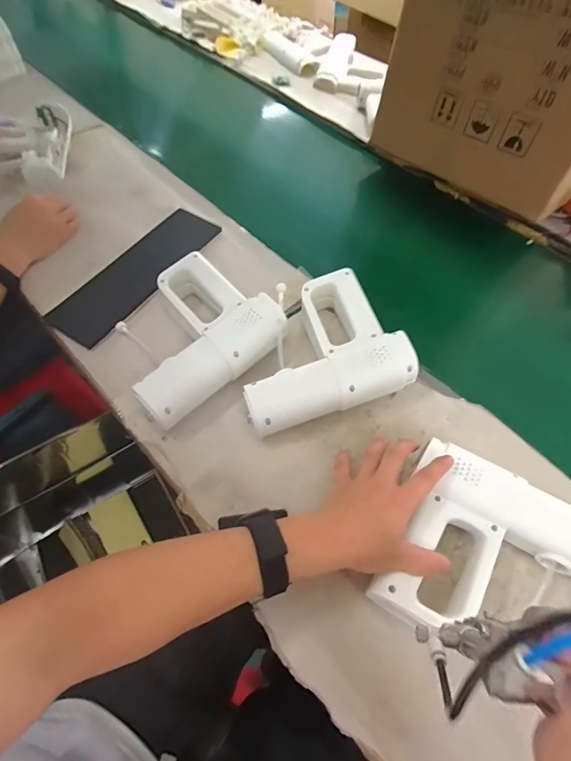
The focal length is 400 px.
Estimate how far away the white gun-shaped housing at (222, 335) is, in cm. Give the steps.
Edges: (138, 401), (273, 299)
Actual span ≈ 22.5 cm
Apparent span = √((273 − 138)² + (401 − 299)²) = 169 px
Depth = focal length × actual span ÷ apparent span = 400 × 22.5 ÷ 169 = 53.3 cm
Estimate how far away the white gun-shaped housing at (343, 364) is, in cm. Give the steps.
Edges: (243, 398), (409, 338)
Actual span ≈ 23.1 cm
Apparent span = √((409 − 243)² + (398 − 338)²) = 177 px
Depth = focal length × actual span ÷ apparent span = 400 × 23.1 ÷ 177 = 52.2 cm
